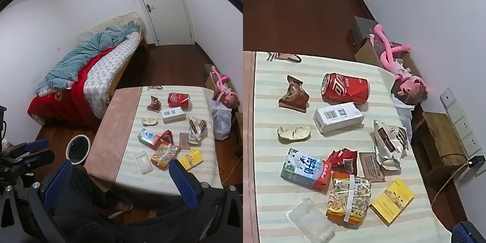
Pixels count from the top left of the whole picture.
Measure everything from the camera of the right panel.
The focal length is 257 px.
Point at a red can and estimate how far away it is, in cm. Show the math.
Location: (345, 89)
Edge pixels: (321, 88), (369, 89)
Size in pixels = sqrt((369 - 321)^2 + (89 - 88)^2) = 48 px
Physical size: about 11.8 cm
Distance from the camera = focal length * physical size / size in pixels = 257 * 11.8 / 48 = 63.2 cm
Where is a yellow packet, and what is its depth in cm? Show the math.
Location: (392, 201)
Edge pixels: (383, 191), (402, 211)
Size in pixels = sqrt((402 - 383)^2 + (211 - 191)^2) = 28 px
Physical size: about 5.9 cm
Distance from the camera = focal length * physical size / size in pixels = 257 * 5.9 / 28 = 54.2 cm
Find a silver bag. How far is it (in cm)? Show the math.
Location: (390, 144)
Edge pixels: (390, 125), (390, 170)
Size in pixels = 170 - 125 = 45 px
Physical size: about 10.1 cm
Distance from the camera = focal length * physical size / size in pixels = 257 * 10.1 / 45 = 57.7 cm
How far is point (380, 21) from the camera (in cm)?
170.3
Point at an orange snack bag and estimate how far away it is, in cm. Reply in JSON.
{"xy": [348, 202], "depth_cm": 47.4}
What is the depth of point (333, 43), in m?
1.57
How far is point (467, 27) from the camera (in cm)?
101.9
